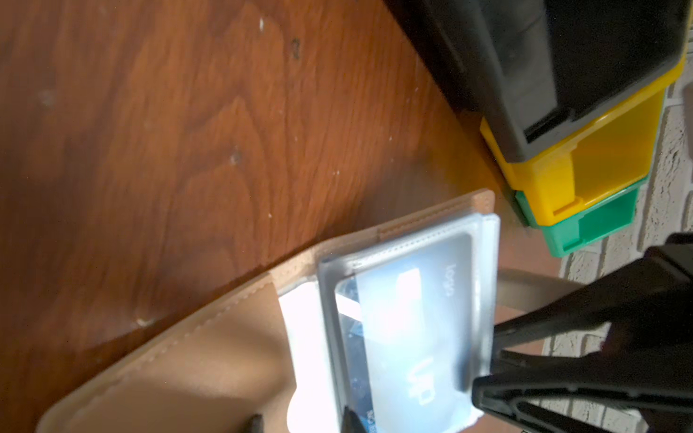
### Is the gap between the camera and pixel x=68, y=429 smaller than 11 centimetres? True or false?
true

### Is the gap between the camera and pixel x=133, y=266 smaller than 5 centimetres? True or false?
false

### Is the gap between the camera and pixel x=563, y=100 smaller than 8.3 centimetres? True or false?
false

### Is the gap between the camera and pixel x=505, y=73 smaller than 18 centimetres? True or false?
true

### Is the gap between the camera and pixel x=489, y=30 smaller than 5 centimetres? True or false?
false

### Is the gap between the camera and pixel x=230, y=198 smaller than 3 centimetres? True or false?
false

